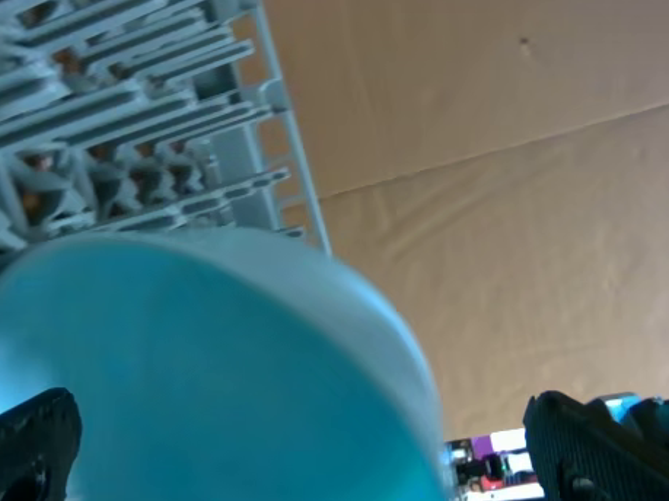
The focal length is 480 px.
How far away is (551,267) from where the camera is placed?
631mm

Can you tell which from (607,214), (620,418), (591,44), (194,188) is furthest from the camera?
(607,214)

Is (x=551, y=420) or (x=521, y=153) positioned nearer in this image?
(x=551, y=420)

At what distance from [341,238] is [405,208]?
0.095m

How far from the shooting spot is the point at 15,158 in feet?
0.673

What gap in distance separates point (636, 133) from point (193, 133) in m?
0.519

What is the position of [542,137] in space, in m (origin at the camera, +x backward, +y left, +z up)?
(-0.596, -0.256, 0.139)

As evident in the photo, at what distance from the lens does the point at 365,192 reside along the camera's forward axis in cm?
63.6

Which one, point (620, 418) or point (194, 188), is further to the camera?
point (194, 188)

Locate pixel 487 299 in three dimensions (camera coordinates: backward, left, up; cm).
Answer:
(-65.1, -20.5, -6.6)

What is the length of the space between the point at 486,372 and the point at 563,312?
0.131m

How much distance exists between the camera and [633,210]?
23.76 inches

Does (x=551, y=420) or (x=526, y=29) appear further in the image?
(x=526, y=29)

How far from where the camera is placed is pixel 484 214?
62.5 cm

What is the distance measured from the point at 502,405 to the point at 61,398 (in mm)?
692

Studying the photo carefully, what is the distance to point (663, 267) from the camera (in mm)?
614

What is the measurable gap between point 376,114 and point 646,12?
0.321 m

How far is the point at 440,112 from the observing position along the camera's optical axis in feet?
1.974

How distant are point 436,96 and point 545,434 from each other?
56.0 centimetres

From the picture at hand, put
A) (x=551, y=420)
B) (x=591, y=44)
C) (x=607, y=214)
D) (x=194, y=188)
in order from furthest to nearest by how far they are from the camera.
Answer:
(x=607, y=214) > (x=591, y=44) > (x=194, y=188) > (x=551, y=420)

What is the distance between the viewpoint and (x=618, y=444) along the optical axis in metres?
0.074

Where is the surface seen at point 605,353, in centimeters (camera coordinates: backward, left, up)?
(-64.9, -36.0, -13.7)

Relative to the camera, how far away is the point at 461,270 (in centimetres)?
64.6
